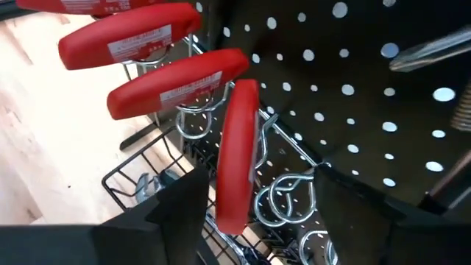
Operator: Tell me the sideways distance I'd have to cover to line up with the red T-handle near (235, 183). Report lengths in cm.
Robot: 1.2 centimetres left
